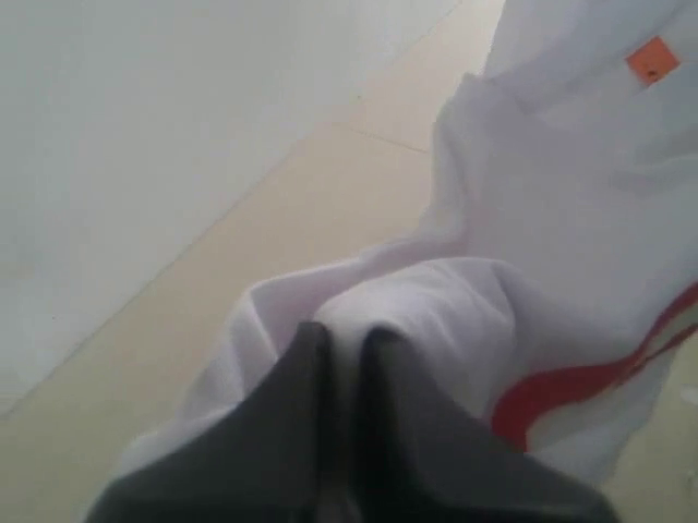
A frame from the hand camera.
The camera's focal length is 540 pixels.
(1) distance from camera to the point at (383, 40)?
Solution: The point at (383, 40) is at a depth of 1149mm.
(2) distance from camera to the point at (329, 162)?
Solution: The point at (329, 162) is at a depth of 932mm.
(3) distance from camera to the point at (133, 217)?
Solution: The point at (133, 217) is at a depth of 640mm.
(4) distance from camera to the point at (418, 58)?
Solution: The point at (418, 58) is at a depth of 1251mm.
(5) distance from camera to the point at (193, 207)?
Solution: The point at (193, 207) is at a depth of 740mm.
(6) distance from camera to the point at (320, 222)?
Solution: The point at (320, 222) is at a depth of 816mm.
(7) Check: the point at (110, 428) nearer than 1000mm to camera? (Y/N)
Solution: Y
(8) How much distance lies between the point at (110, 428) and the point at (329, 162), point to point?
Solution: Measured point to point, the point at (110, 428) and the point at (329, 162) are 538mm apart.
